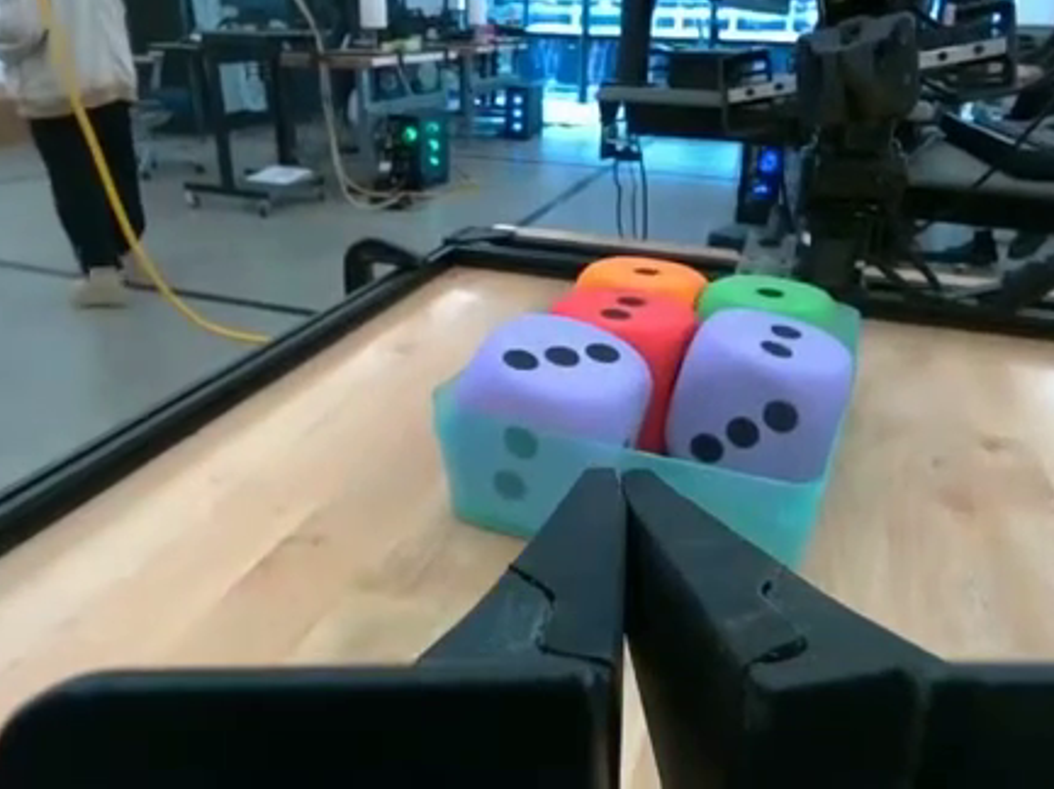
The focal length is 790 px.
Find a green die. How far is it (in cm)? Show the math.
Location: (785, 298)
Edge pixels: (703, 294), (836, 305)
Apparent span = √((836 − 703)² + (305 − 294)²) = 133 px
True span ≈ 8.1 cm
Distance = focal length × true span ÷ apparent span = 790 × 8.1 ÷ 133 = 48.1 cm
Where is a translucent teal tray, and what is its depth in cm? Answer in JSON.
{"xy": [514, 463], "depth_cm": 36.3}
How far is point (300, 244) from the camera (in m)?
3.835
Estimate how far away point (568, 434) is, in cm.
34.5
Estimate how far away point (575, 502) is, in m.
0.094
